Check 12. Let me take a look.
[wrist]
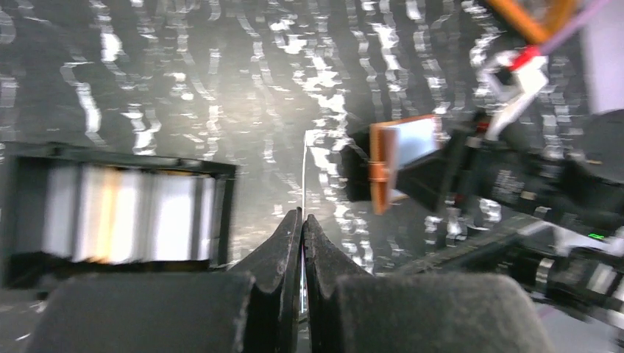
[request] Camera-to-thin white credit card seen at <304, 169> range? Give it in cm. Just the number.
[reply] 38.9
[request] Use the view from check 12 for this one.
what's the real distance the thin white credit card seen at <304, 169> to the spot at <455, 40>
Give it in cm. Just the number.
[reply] 29.5
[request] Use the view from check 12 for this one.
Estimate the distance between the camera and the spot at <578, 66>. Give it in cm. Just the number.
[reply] 54.1
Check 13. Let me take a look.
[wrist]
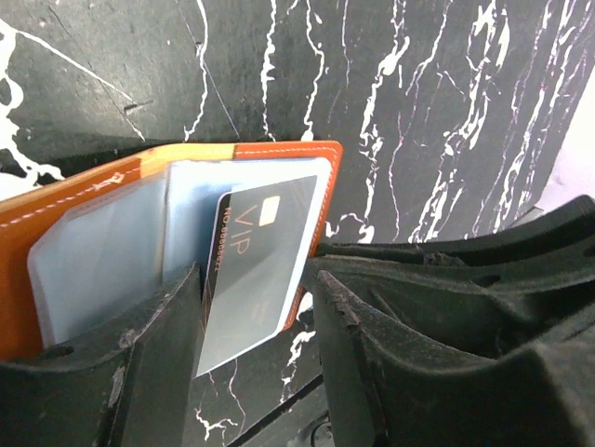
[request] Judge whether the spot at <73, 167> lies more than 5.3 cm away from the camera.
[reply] yes
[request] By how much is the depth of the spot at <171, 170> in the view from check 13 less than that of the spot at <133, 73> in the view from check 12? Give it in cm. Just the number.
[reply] 20.1
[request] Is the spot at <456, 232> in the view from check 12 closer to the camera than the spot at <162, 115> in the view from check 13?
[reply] no
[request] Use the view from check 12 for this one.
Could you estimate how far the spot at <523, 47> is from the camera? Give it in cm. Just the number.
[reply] 49.8
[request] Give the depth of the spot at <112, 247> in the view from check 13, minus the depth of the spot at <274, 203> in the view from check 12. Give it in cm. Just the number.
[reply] -26.4
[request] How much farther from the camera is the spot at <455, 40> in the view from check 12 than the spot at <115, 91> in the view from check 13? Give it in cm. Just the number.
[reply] 34.5
